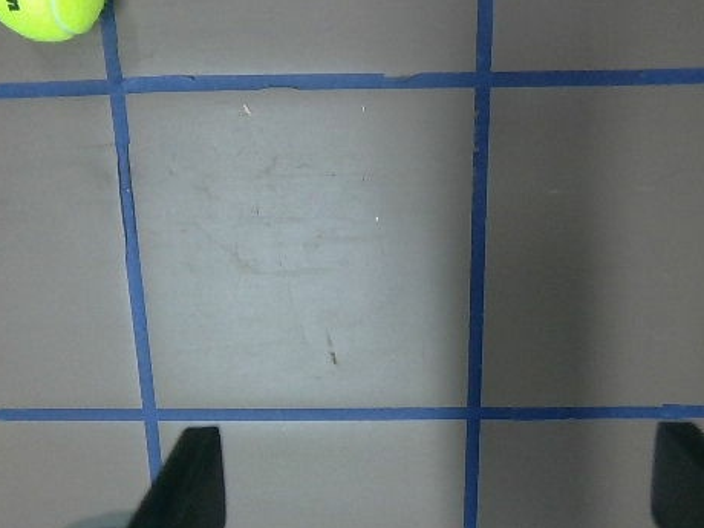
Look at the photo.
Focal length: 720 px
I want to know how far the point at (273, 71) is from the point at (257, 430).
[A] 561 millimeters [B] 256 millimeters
[B]
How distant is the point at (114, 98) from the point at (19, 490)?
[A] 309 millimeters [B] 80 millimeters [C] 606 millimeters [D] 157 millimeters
[A]
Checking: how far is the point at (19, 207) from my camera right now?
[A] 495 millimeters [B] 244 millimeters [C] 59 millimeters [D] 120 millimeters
[A]
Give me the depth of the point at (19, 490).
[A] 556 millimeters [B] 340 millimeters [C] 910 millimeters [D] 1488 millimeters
[A]
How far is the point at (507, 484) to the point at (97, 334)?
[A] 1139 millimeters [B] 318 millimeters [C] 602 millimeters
[B]
